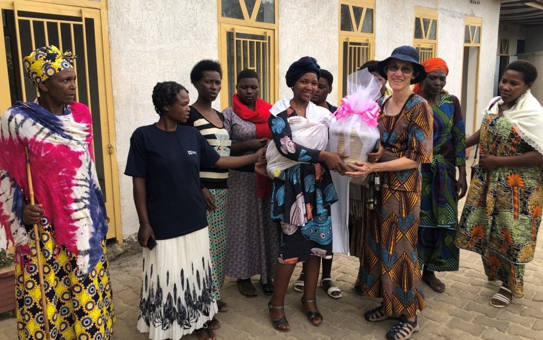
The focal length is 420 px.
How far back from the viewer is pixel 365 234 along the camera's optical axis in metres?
3.34

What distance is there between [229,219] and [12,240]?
1663 millimetres

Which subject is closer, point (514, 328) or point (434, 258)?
point (514, 328)

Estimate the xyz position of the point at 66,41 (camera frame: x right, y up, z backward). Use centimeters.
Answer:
(-261, 163, -538)

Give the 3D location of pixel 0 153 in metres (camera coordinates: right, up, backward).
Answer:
(-1.47, 0.09, -2.29)

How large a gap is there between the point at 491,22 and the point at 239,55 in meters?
8.78

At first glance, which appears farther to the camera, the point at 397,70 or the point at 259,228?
the point at 259,228

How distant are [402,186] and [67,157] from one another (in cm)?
217

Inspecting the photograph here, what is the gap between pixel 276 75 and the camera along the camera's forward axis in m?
6.04

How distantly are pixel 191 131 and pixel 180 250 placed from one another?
30.8 inches

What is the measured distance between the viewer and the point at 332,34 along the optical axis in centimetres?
686

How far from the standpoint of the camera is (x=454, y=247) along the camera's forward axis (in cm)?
381

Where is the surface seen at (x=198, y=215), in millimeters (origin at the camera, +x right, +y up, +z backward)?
(-484, -297, -2781)

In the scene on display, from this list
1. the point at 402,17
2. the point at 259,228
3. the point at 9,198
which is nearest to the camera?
the point at 9,198

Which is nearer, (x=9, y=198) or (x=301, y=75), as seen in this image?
(x=9, y=198)

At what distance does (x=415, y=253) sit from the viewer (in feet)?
10.1

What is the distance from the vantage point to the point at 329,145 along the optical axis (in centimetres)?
309

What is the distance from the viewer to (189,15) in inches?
190

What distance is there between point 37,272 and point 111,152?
225 centimetres

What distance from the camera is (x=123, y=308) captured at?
356cm

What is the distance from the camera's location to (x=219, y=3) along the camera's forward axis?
512cm

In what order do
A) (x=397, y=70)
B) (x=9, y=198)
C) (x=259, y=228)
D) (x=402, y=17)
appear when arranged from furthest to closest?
(x=402, y=17)
(x=259, y=228)
(x=397, y=70)
(x=9, y=198)

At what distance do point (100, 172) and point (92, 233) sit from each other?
4127mm
